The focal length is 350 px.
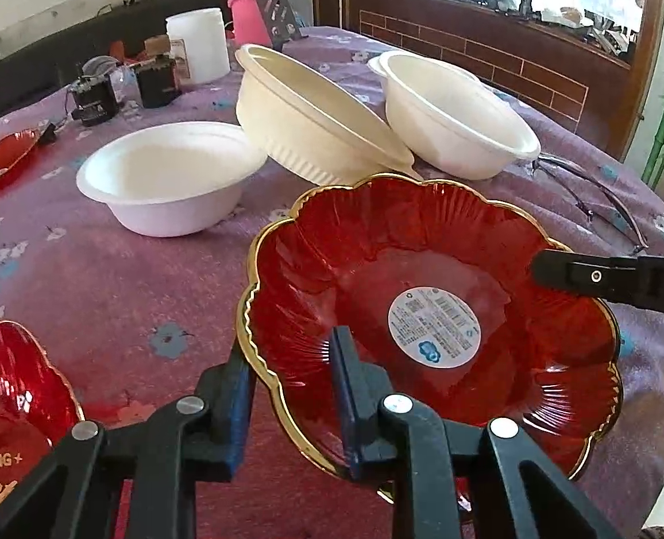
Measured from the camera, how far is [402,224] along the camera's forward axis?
0.18 metres

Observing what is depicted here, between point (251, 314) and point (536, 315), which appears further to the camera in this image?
point (536, 315)

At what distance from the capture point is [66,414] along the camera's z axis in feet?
0.33

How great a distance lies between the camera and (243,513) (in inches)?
4.58

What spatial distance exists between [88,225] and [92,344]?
11.4 cm

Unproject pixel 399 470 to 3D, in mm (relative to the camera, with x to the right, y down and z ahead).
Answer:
(16, 44, 67)

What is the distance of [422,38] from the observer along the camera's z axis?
99.3 cm

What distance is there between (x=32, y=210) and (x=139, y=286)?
0.18 m

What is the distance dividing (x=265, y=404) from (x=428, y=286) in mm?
95

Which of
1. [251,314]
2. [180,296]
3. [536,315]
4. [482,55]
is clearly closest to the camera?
[251,314]

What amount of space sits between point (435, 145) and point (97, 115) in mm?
413

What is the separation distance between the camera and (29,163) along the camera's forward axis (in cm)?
29.7

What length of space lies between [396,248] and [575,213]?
19.5 cm

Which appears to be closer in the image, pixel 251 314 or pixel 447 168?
pixel 251 314

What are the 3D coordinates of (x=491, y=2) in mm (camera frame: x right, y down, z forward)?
(527, -802, 775)

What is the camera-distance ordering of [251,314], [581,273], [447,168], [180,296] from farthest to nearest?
[447,168]
[180,296]
[581,273]
[251,314]

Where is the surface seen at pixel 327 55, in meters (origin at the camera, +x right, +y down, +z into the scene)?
(0.001, -0.347, 0.500)

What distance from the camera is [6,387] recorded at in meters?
0.11

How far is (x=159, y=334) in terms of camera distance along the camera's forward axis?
171 millimetres

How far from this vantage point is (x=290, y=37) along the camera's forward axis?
0.41 meters

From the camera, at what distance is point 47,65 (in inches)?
34.85

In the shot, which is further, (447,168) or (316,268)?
(447,168)

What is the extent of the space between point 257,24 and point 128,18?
103.2 centimetres
